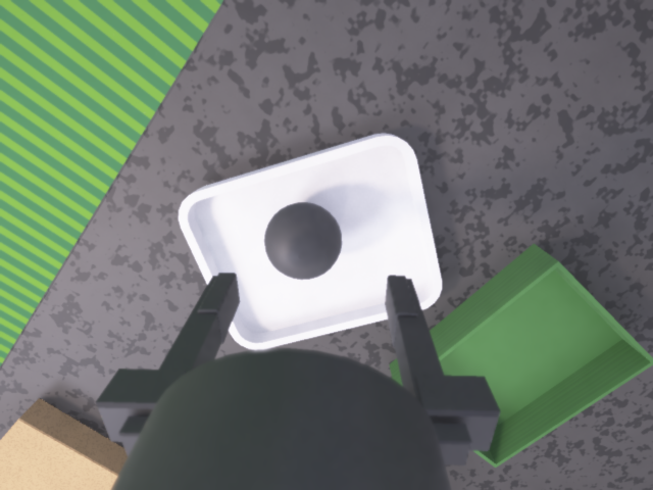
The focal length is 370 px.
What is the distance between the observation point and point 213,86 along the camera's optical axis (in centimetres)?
19.9

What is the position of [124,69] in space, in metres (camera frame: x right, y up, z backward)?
(-0.516, 0.448, -0.952)

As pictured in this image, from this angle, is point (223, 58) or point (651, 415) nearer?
point (223, 58)

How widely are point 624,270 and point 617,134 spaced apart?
8.8 cm

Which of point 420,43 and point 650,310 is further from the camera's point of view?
point 650,310

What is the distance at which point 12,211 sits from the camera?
109.7 cm

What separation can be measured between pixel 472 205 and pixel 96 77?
1.084 meters

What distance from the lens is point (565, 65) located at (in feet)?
0.633

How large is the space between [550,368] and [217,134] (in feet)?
0.882

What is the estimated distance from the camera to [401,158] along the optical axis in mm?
209

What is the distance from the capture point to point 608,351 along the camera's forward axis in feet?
0.831

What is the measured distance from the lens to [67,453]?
0.273m

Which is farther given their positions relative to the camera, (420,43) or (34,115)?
(34,115)

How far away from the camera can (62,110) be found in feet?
3.249

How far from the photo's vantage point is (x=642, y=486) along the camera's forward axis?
0.309m

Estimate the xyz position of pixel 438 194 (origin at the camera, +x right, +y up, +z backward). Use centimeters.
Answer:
(6.6, 3.0, -21.9)

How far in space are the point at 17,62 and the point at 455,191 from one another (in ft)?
3.972
